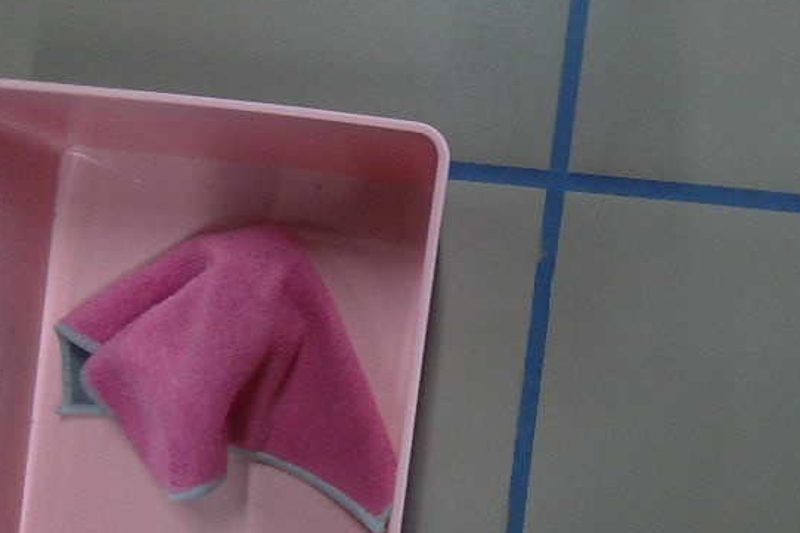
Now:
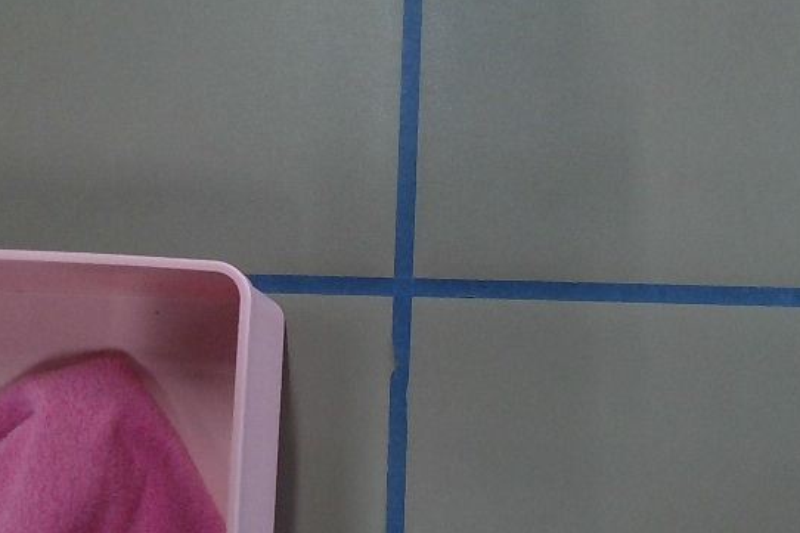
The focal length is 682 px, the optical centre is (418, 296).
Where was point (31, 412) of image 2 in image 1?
[207, 265]
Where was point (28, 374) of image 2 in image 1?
[196, 236]
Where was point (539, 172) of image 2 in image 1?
[705, 75]
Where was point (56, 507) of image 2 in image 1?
[229, 353]
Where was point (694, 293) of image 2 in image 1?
out of view
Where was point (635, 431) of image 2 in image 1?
[774, 339]
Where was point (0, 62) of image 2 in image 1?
out of view
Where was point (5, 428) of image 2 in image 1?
[180, 281]
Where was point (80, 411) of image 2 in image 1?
[252, 269]
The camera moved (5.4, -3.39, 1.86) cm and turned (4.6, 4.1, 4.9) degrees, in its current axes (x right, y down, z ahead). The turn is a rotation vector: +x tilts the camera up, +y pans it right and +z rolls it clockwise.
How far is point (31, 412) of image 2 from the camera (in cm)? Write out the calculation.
Match in image 1: (207, 265)
Lens distortion: small
Without the rotation = (207, 265) rotated by (-4.6, -4.1, -4.9) degrees = (153, 340)
Parallax in x = 153 − 31 = 122 px
Pixels from centre = 153 − 418 = -265 px
Depth = (focal length × move right − pixels from centre × move ahead) ÷ parallax = (682 × 5.4 − (-265) × 1.86) ÷ 122 = (3682.8 − (-492.9)) ÷ 122 = 4175.7 ÷ 122 = 34.2 cm
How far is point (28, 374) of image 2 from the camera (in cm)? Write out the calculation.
Match in image 1: (196, 236)
Lens distortion: small
Without the rotation = (196, 236) rotated by (-4.6, -4.1, -4.9) degrees = (139, 312)
Parallax in x = 139 − 28 = 111 px
Pixels from centre = 139 − 418 = -279 px
Depth = (focal length × move right − pixels from centre × move ahead) ÷ parallax = (682 × 5.4 − (-279) × 1.86) ÷ 111 = (3682.8 − (-518.94)) ÷ 111 = 4201.74 ÷ 111 = 37.9 cm
